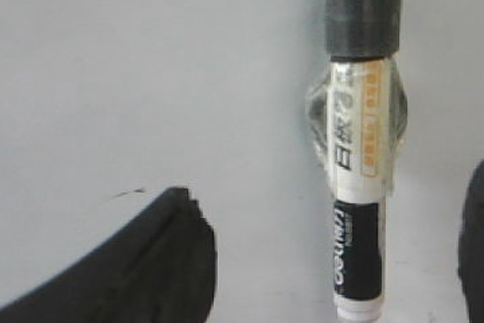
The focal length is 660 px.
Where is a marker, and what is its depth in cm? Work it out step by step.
Pixel: (356, 106)
Edges: (315, 136), (399, 136)
Span in pixels = 399 - 315 = 84 px
True span ~ 2.4 cm
Distance from the camera = focal length * true span / span in pixels = 660 * 2.4 / 84 = 18.9 cm
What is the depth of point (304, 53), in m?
0.192
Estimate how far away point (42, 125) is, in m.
0.192
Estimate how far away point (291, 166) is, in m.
0.201
